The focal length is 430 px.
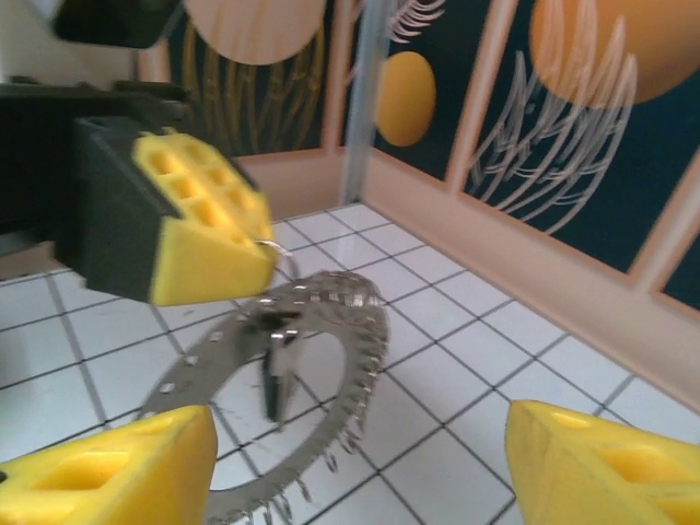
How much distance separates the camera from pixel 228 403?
1.563 ft

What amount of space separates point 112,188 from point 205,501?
9.9cm

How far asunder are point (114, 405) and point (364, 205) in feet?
2.12

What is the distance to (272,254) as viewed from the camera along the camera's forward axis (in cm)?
15.2

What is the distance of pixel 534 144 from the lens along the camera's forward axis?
673mm

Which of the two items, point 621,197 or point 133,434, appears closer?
point 133,434

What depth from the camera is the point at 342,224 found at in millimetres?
869

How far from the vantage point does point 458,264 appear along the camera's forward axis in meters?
0.80

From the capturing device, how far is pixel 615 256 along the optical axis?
2.026 feet

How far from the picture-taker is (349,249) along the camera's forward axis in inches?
31.07

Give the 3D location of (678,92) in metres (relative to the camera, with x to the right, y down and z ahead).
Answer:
(0.398, -0.211, 0.517)

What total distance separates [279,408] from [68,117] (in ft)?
0.42

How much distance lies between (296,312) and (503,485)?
1.259 ft

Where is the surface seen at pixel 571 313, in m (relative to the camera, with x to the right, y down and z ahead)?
(0.356, 0.074, 0.690)

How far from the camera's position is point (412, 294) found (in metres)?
0.70

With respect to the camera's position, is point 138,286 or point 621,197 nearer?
point 138,286

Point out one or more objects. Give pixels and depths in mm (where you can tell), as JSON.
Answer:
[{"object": "tiny slim key", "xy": [271, 385], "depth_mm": 165}, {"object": "ring", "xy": [360, 317]}]

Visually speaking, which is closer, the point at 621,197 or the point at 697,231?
the point at 697,231
